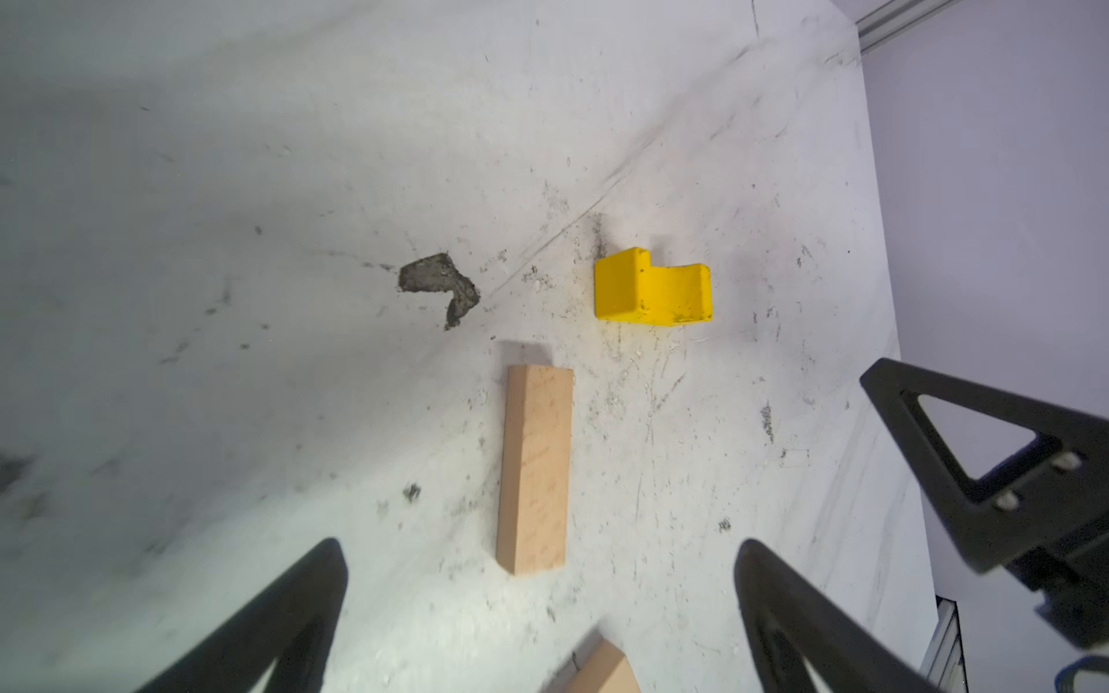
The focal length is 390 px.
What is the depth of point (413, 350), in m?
0.146
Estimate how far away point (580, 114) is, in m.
0.203
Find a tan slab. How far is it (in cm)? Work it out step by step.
Position in the image: (535, 471)
Endpoints: (502, 469), (570, 473)
Size in the image = sqrt((570 - 502)**2 + (473 - 469)**2) = 68 px
True size ~ 2.9 cm
Depth = focal length * true size / size in the image = 390 * 2.9 / 68 = 16.6 cm
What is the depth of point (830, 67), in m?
0.423
